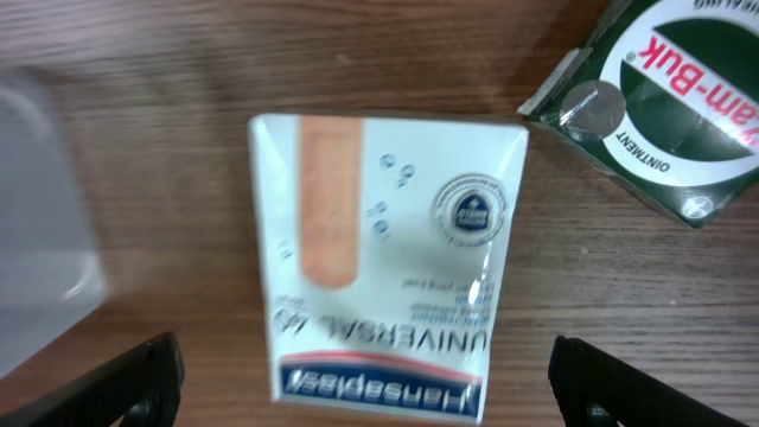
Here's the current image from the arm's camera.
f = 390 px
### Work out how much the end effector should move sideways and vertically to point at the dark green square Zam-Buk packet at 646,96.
Right: 79 millimeters, then up: 55 millimeters.

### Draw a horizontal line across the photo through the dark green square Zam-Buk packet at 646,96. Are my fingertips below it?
Yes.

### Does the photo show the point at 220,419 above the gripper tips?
No.

